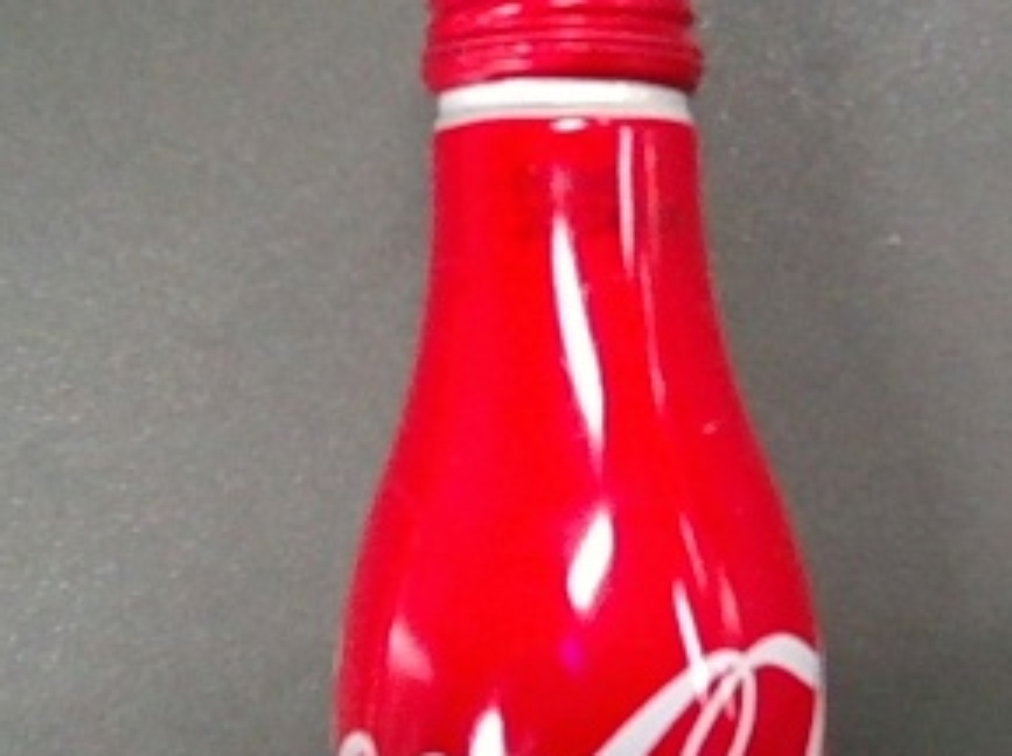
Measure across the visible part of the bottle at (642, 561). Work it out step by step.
Real size ~ 4.1 cm
Edges: (358, 561), (800, 561)
Apparent size = 800 - 358 = 442 px
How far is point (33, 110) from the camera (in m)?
0.171
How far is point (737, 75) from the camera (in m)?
0.165
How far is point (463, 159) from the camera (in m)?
0.124
